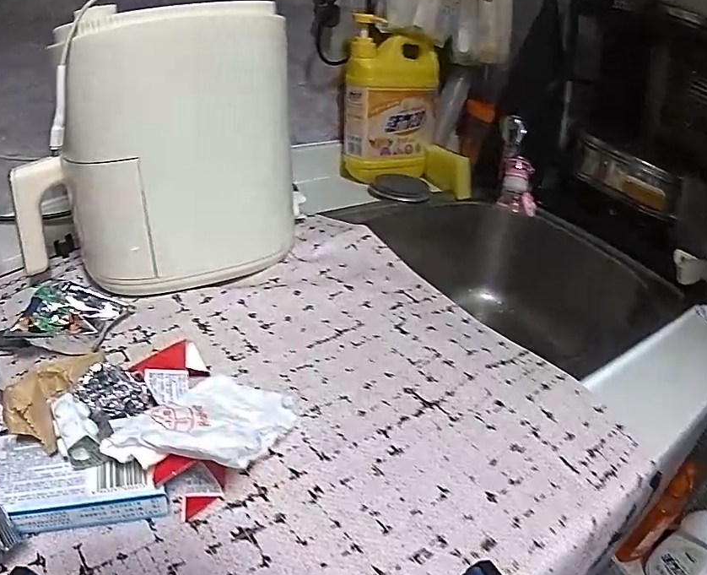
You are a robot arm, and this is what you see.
Question: is the spot at column 194, row 283 closer than 280mm to the camera
Answer: no

Question: So how far away from us is the spot at column 258, row 74 in this picture in mm?
Answer: roughly 398mm

Question: Checking: how far is the spot at column 367, row 375 from my camera right now in mm?
Answer: roughly 375mm

